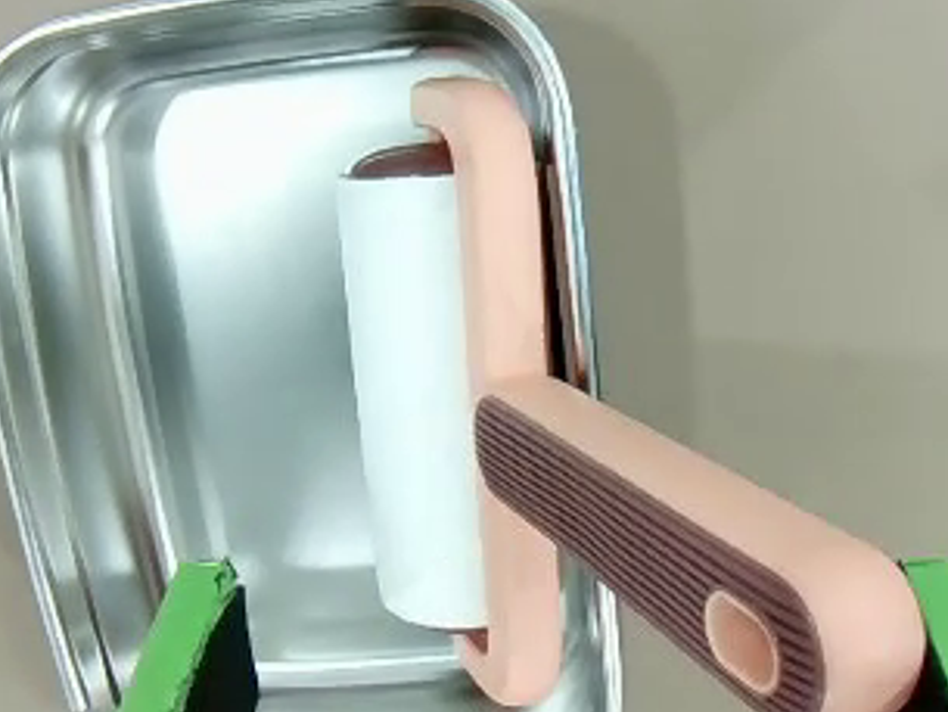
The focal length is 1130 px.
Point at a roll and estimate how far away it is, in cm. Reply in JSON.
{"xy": [393, 203], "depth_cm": 22.4}
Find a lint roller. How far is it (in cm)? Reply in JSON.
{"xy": [775, 598], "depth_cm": 12.5}
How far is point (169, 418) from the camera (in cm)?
27.6
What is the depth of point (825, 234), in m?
0.274
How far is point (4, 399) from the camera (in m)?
0.218
